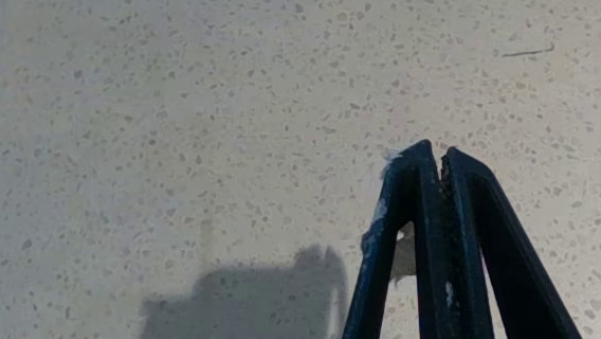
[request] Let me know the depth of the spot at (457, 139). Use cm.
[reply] about 32.3 centimeters
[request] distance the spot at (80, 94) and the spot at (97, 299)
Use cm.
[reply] about 10.5 centimeters
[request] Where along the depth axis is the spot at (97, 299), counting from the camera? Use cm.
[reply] about 32.6 centimeters
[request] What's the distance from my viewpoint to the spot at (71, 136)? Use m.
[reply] about 0.353 meters
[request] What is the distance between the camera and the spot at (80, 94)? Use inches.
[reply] about 14.1 inches
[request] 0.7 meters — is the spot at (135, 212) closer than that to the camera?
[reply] yes
